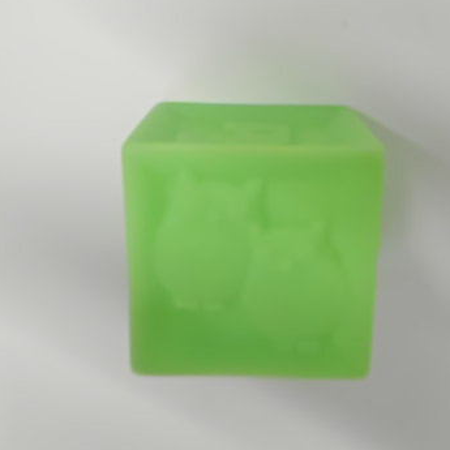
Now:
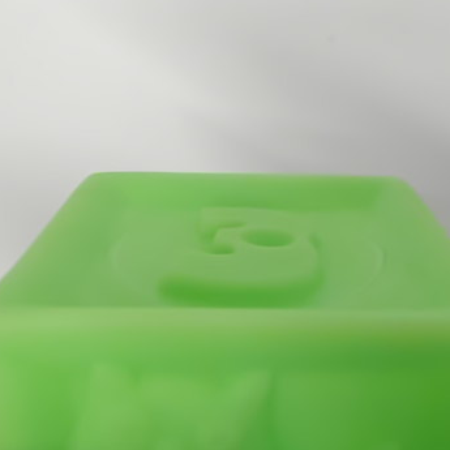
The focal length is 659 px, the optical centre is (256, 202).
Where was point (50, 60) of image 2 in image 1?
[34, 50]
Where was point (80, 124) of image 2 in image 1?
[67, 120]
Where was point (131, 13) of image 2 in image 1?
out of view
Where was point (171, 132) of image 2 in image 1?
hidden
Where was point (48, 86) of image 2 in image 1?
[33, 78]
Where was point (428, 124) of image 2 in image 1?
out of view
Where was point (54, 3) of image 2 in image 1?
out of view
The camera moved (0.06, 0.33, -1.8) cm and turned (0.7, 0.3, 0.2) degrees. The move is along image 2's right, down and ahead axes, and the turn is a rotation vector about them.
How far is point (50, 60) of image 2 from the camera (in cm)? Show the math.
In image 1: (34, 50)
Lens distortion: small
Without the rotation = (34, 50) rotated by (-0.7, -0.3, -0.2) degrees = (30, 59)
Disparity in x = 30 - 50 = -20 px
Pixels from centre = 30 - 256 = -226 px
Depth = (focal length * move right - pixels from centre * move ahead) / disparity = (659 * 0.06 - (-226) * (-1.8)) / (-20) = (39.54 - 406.8) / (-20) = -367.26 / (-20) = 18.4 cm
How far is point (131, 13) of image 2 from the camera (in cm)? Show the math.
In image 1: out of view, so can't triangulate
Depth by eye: about 19.0 cm
